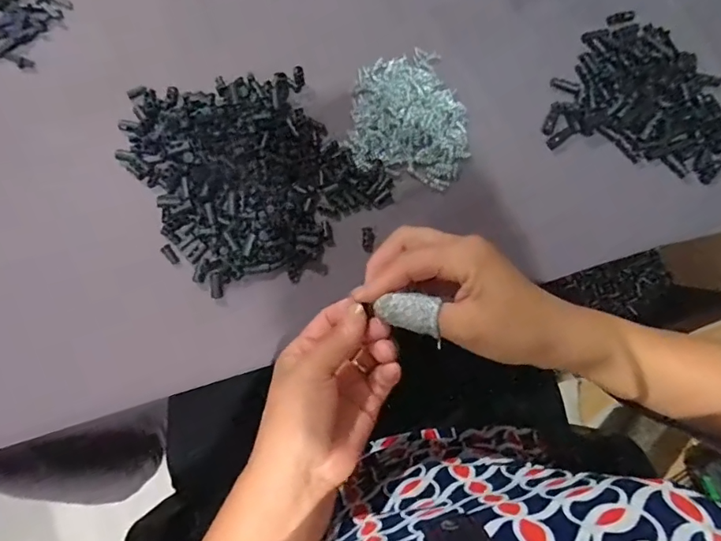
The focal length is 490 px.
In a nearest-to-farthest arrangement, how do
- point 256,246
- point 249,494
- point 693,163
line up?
point 249,494, point 256,246, point 693,163

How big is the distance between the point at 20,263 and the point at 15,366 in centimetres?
9.5

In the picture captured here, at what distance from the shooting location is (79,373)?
1.574 ft

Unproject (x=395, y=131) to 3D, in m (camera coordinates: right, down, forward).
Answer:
(0.031, -0.121, 0.424)

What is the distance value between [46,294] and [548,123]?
0.500 metres

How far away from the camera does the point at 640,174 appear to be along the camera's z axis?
0.442 metres

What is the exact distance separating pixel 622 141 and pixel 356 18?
0.910 feet

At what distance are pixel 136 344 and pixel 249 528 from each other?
0.305 meters

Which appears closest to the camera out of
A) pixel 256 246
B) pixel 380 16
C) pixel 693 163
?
pixel 256 246

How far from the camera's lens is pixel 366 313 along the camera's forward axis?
32.4 cm

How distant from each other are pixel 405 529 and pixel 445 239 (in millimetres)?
174

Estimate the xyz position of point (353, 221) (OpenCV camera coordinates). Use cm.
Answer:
(-0.6, -4.1, 40.9)

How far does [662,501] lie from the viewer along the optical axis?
25.1cm

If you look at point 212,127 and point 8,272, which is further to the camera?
point 8,272

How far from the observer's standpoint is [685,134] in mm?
441

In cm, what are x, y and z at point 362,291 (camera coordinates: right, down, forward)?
(0.1, 1.4, 31.8)

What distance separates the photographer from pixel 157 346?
532 millimetres

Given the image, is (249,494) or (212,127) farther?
(212,127)

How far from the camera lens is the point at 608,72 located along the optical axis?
0.452 meters

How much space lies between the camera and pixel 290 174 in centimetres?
40.4

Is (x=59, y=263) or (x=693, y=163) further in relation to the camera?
(x=59, y=263)

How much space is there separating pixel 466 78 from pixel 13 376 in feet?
1.636

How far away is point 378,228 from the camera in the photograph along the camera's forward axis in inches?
16.03
